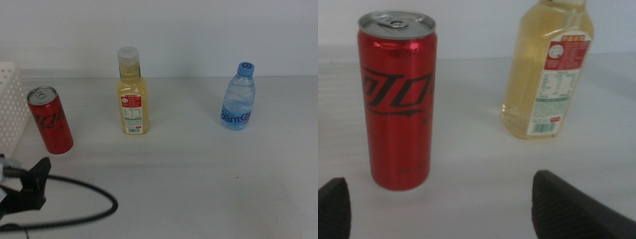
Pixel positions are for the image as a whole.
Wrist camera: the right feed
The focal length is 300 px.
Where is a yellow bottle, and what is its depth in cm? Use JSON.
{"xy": [549, 73], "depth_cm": 28.9}
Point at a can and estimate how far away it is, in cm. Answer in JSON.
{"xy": [397, 99], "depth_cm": 21.3}
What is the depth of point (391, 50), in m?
0.192
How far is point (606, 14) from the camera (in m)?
0.524
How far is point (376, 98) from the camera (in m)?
0.217
